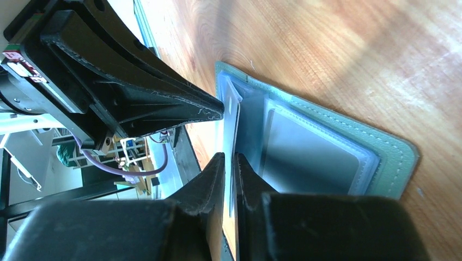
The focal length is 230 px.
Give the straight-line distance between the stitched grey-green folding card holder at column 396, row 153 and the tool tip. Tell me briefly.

Looks like 9.5 cm.

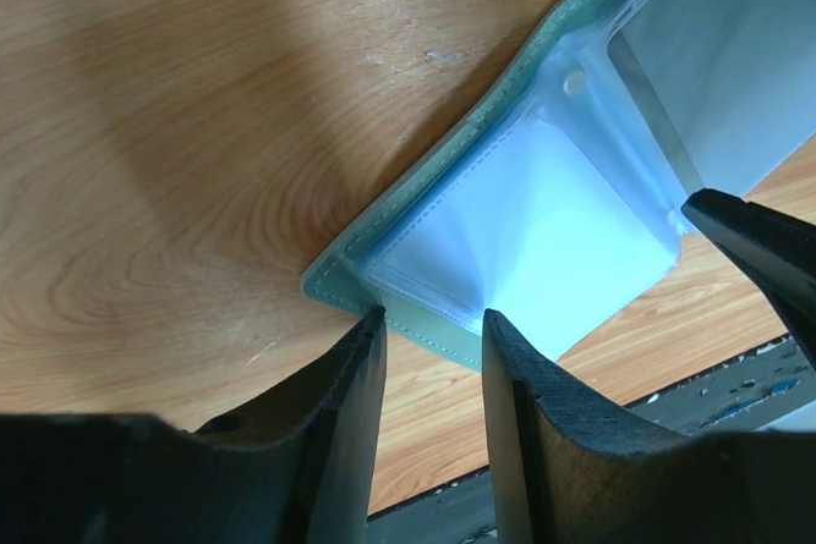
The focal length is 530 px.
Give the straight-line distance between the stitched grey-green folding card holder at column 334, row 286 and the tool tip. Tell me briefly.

Looks like 3.0 cm.

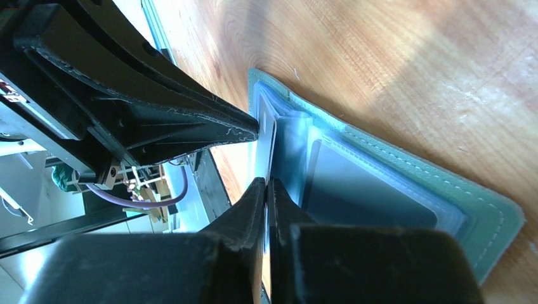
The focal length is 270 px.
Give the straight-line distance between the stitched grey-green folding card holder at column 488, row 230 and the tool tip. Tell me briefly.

Looks like 10.1 cm.

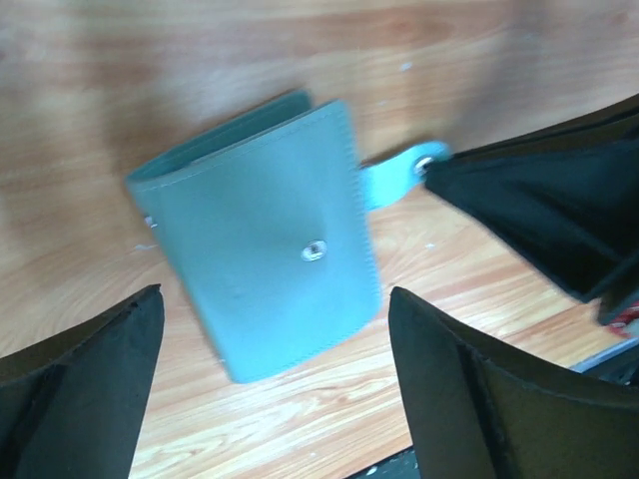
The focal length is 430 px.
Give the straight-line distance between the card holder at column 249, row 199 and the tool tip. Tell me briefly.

Looks like 3.4 cm.

